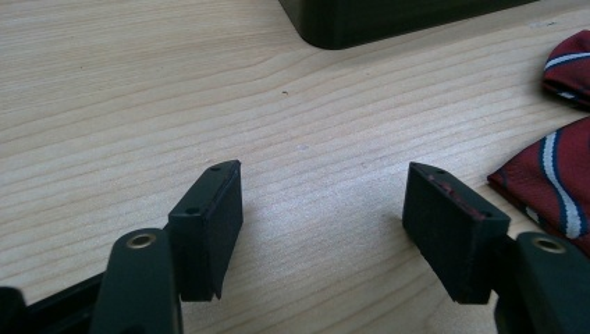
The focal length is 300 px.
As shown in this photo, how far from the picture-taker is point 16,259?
0.325ft

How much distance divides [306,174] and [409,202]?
0.133ft

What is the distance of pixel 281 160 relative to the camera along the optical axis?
0.392 feet

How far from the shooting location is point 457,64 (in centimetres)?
14.8

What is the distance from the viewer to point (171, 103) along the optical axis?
134 millimetres

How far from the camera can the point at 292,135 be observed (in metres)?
0.13

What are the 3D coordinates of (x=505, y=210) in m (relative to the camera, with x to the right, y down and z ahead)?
(0.076, 0.016, 0.109)

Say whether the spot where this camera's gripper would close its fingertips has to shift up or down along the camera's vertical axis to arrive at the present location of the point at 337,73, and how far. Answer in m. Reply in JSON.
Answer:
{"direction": "up", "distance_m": 0.053}

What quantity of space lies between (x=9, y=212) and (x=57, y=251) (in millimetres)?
26

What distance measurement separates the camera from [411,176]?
9.0 cm

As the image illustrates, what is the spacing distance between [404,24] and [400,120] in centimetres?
5.8

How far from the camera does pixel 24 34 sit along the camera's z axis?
156 millimetres

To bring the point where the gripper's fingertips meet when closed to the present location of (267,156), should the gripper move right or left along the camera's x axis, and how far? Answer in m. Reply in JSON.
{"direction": "left", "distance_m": 0.020}

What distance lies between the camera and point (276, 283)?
0.10 m

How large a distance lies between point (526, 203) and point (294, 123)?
0.298ft

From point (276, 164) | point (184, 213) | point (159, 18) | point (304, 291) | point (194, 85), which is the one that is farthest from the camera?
point (159, 18)

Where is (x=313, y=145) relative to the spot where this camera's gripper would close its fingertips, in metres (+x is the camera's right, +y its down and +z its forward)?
(-0.002, -0.016, 0.010)

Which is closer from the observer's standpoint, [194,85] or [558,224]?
[558,224]

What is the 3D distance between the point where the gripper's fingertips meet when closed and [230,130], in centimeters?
4.5

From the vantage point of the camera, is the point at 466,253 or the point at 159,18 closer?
the point at 466,253

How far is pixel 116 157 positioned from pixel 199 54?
6.5 centimetres

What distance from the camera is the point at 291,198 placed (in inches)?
4.39

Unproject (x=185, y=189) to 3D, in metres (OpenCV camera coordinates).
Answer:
(-0.041, 0.008, 0.113)

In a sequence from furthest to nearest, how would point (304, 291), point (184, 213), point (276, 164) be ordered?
point (276, 164)
point (304, 291)
point (184, 213)

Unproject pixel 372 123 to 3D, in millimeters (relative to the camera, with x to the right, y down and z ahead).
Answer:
(33, -19, 129)

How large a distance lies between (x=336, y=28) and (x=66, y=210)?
134mm

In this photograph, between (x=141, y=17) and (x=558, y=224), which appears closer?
(x=558, y=224)
